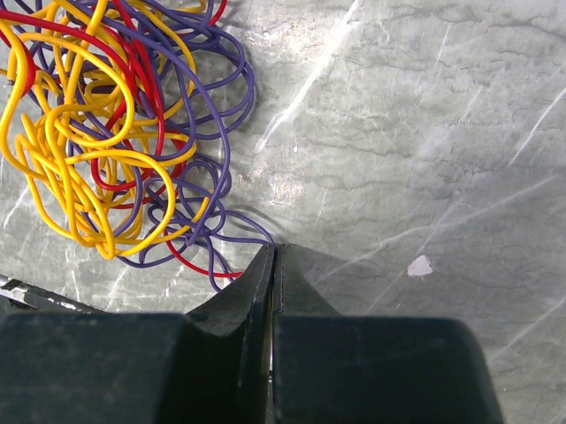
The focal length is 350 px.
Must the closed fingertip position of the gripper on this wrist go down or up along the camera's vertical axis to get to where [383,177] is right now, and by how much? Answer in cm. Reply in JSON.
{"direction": "up", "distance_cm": 3.1}

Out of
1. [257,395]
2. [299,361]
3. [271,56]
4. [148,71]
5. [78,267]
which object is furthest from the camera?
[78,267]

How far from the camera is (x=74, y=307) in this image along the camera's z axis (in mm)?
189

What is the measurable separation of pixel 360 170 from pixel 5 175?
181mm

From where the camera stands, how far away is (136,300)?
17.8 cm

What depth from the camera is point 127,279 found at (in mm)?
176

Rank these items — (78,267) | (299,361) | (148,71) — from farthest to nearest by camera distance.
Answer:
(78,267)
(148,71)
(299,361)

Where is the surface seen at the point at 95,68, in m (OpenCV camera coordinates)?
(-0.068, -0.050, 0.121)

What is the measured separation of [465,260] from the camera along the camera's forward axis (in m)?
0.134

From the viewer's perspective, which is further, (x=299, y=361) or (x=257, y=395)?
(x=257, y=395)

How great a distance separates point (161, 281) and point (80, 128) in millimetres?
86

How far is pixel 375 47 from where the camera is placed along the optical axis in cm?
12.4

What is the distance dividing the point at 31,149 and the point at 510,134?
0.160 meters

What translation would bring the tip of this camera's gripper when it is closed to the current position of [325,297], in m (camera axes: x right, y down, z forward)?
(0.021, 0.020, 0.003)

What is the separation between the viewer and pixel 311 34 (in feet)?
0.419

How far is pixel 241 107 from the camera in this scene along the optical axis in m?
0.137

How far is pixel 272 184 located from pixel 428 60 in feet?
0.242

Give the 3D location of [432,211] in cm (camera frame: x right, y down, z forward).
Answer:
(5.5, 0.1, 13.2)

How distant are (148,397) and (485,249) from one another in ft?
0.439

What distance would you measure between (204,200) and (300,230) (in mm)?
43

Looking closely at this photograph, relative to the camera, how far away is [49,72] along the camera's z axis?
0.422 feet

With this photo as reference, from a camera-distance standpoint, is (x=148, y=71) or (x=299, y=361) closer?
(x=299, y=361)

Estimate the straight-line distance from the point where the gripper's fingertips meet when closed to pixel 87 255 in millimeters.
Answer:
104

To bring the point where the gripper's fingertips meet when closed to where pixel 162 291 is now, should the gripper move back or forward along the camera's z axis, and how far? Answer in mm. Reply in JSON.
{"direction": "forward", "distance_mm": 23}

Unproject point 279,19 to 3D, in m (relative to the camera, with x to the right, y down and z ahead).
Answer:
(-0.004, -0.071, 0.129)

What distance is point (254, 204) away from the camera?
149 mm
